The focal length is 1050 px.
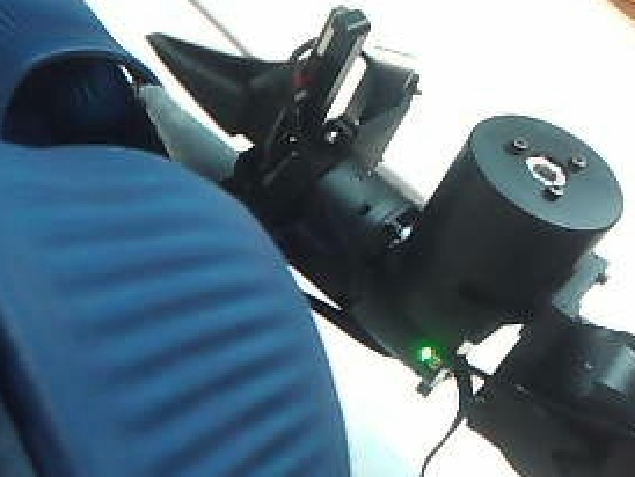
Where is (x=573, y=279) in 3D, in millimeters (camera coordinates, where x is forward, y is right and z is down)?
(401, 94, 15)

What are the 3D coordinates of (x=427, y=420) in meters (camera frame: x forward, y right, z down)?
(0.565, 0.058, 0.096)

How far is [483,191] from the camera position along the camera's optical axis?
14.90 inches

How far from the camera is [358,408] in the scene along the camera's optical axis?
1.801ft

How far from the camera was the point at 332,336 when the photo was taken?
1.859ft

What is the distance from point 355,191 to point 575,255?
9.9 cm

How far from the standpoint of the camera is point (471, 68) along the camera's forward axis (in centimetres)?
77.0

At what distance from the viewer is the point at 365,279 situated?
435 mm

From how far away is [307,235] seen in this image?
446 mm

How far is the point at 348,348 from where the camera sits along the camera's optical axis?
568mm

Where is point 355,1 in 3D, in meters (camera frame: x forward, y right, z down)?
(0.753, 0.027, -0.169)

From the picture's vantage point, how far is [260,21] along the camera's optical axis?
691 millimetres

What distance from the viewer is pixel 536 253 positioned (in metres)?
0.380
